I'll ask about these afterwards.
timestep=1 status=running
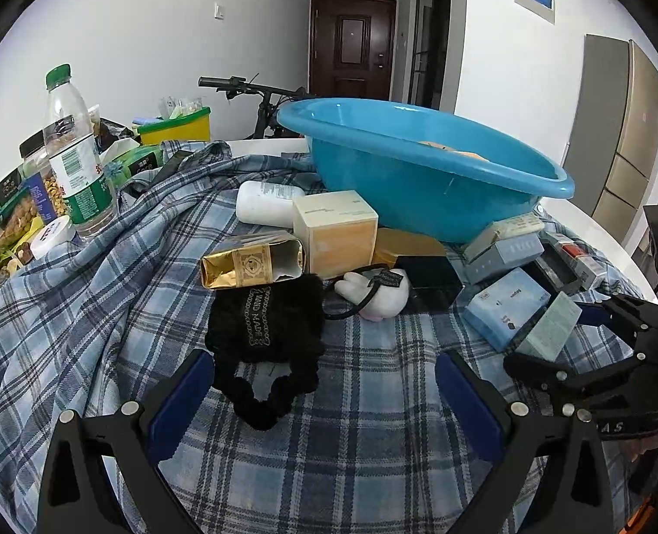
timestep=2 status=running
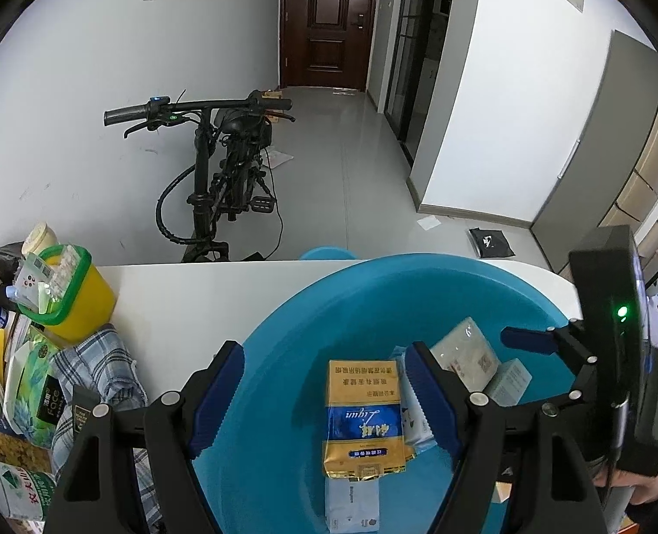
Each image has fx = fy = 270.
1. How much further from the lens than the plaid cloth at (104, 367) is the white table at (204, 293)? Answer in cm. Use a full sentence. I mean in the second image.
The range offset of the white table at (204, 293) beyond the plaid cloth at (104, 367) is 10.9 cm.
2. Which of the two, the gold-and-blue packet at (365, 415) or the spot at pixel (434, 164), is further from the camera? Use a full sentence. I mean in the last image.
For the gold-and-blue packet at (365, 415) versus the spot at pixel (434, 164), the deeper object is the spot at pixel (434, 164).
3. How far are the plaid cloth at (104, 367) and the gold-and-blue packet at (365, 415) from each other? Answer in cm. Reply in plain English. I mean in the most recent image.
Straight-line distance, the plaid cloth at (104, 367) to the gold-and-blue packet at (365, 415): 24.6 cm.
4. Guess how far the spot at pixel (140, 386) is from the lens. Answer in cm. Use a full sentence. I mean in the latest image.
From where the picture was taken, the spot at pixel (140, 386) is about 19.1 cm away.
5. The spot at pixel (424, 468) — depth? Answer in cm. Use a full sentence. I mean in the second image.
The spot at pixel (424, 468) lies at roughly 18.0 cm from the camera.
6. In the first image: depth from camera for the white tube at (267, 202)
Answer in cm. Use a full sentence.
Looking through the camera, the white tube at (267, 202) is about 21.8 cm away.
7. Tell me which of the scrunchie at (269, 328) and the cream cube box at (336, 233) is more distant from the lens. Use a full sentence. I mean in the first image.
From the camera's viewpoint, the farther of the scrunchie at (269, 328) and the cream cube box at (336, 233) is the cream cube box.
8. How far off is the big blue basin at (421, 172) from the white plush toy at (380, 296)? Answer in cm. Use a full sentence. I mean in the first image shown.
The white plush toy at (380, 296) and the big blue basin at (421, 172) are 9.3 cm apart.
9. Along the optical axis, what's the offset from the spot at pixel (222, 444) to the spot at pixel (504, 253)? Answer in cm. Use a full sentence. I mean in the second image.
The spot at pixel (504, 253) is more remote from the camera than the spot at pixel (222, 444) by 122.2 cm.
